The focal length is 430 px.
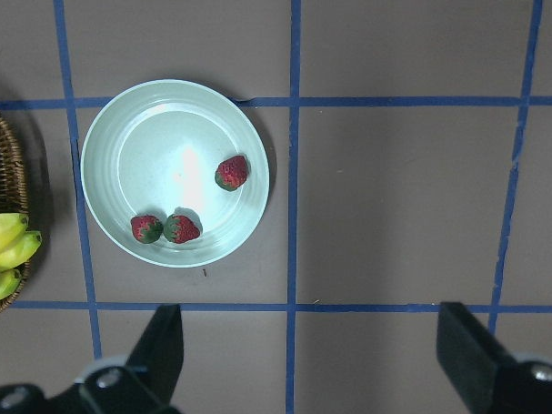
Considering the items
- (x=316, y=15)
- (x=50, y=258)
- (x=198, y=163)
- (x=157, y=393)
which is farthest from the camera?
(x=50, y=258)

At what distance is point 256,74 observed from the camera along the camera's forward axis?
43.8 centimetres

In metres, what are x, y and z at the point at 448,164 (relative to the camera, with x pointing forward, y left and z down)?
(0.455, -0.185, -0.046)

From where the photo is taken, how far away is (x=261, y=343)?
0.513m

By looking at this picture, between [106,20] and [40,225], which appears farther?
[40,225]

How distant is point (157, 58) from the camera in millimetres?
437

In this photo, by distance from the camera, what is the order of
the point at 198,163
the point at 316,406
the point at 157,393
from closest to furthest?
the point at 157,393 → the point at 198,163 → the point at 316,406

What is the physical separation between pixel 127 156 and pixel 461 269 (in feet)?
1.287

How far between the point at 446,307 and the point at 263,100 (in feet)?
1.137

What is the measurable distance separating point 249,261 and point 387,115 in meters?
0.221

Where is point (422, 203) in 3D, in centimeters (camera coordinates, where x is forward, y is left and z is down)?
(46.6, -16.1, -0.4)

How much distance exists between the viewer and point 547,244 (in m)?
0.474

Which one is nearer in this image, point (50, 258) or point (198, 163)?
point (198, 163)

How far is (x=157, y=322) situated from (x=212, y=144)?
13.40 inches

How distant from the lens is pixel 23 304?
0.509 meters

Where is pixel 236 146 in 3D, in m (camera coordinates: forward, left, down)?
(0.450, 0.041, -0.063)

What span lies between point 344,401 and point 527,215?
31.1 cm

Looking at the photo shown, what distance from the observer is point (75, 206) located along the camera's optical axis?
47.8 cm

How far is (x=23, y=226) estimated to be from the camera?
39.9cm

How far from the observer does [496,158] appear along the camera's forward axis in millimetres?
452

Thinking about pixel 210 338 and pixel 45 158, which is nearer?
pixel 45 158

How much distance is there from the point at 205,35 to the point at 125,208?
202 mm

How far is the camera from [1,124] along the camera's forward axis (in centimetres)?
42.1
